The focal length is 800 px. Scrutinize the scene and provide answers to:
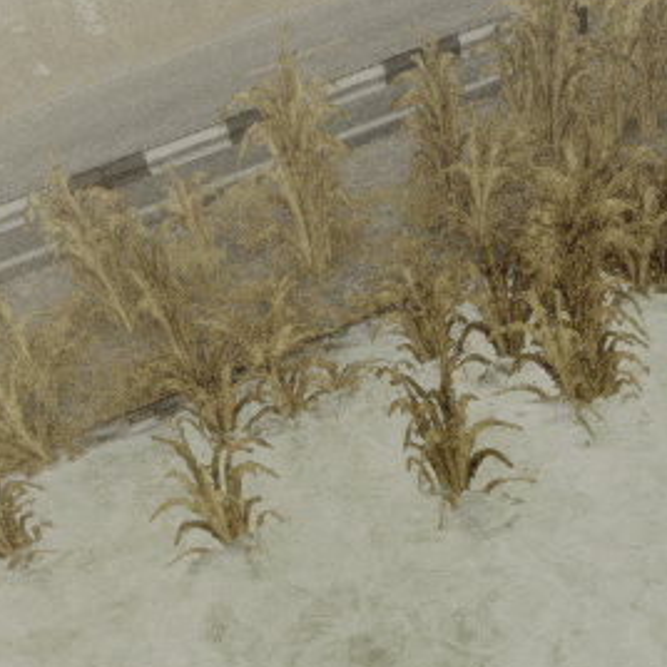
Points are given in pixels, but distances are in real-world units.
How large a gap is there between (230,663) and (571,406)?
3.15m

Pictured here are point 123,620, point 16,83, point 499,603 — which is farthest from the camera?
point 16,83

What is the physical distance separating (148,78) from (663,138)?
9.77 metres

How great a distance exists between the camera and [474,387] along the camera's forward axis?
6.58 metres

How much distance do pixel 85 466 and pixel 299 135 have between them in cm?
349

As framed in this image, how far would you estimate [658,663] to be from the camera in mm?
4653

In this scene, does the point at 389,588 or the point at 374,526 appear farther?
the point at 374,526

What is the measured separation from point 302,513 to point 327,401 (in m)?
1.09

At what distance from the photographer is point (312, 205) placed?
767 centimetres

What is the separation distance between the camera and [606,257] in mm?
6845

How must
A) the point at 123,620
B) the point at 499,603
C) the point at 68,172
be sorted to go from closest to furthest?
the point at 499,603, the point at 123,620, the point at 68,172

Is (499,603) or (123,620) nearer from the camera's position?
(499,603)

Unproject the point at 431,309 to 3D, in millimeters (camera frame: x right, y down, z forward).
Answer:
(788, -153, 6554)

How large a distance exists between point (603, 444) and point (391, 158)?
16.6ft

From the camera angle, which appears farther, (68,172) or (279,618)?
(68,172)

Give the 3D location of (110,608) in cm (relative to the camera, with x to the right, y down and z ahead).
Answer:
(-178, 220, 606)

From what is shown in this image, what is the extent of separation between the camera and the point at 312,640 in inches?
212

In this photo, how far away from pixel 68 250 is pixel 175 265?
39.9 inches

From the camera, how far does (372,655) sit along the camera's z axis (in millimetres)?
5168

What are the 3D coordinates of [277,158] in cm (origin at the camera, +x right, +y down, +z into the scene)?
(-50, -148, 721)

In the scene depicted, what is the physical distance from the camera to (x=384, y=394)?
24.2ft

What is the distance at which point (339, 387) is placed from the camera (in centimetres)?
677

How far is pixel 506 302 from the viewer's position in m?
6.02
